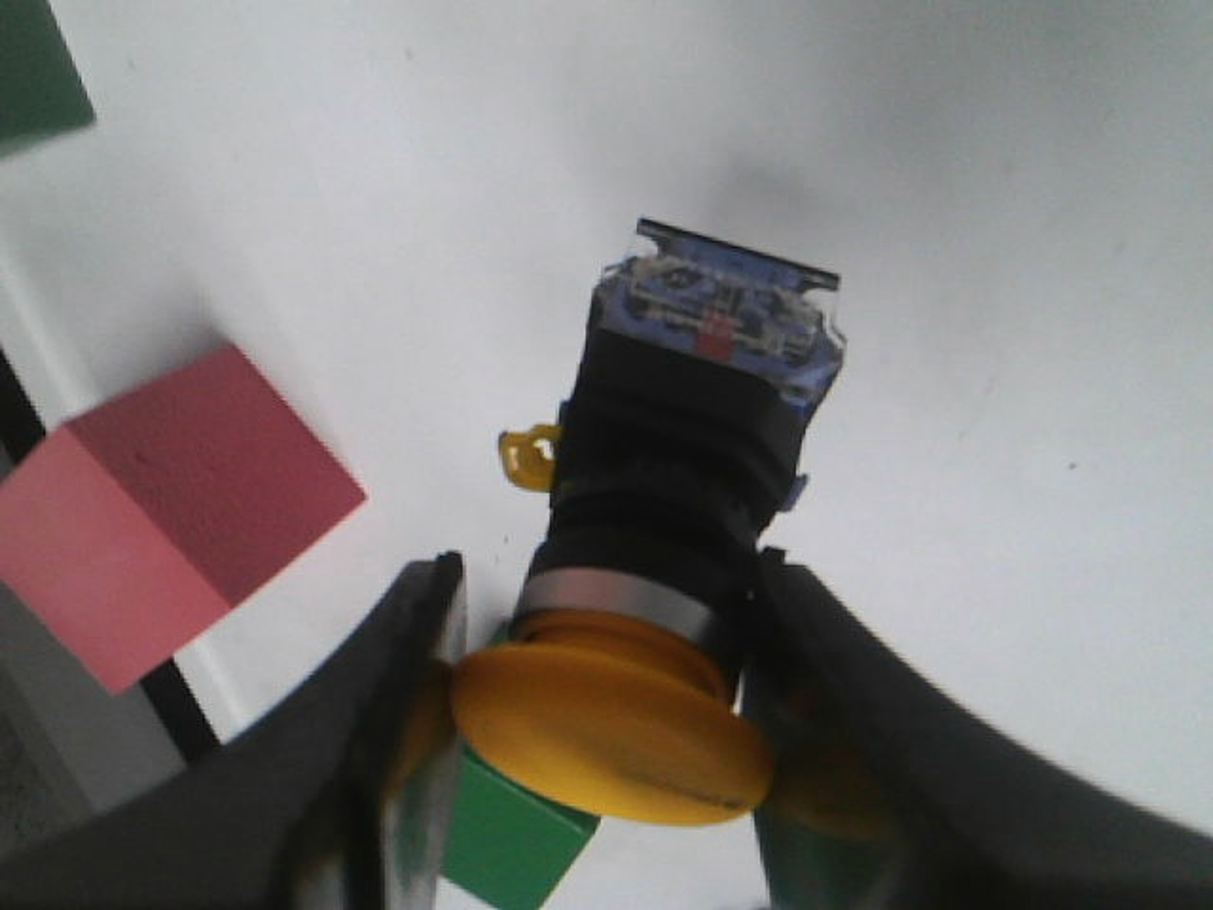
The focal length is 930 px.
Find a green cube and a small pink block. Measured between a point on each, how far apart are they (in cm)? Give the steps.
Green cube: pixel (516, 842), depth ≈ 23.2 cm
Small pink block: pixel (179, 493), depth ≈ 22.1 cm
Difference across the image ≈ 11.7 cm
Depth difference = 23.2 − 22.1 = 1.1 cm
Straight-line distance = √(difference across the image² + depth difference²) = √(11.7² + 1.1²) = 11.8 cm
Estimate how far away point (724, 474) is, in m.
0.113
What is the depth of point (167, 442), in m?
0.225
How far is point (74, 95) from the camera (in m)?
0.242
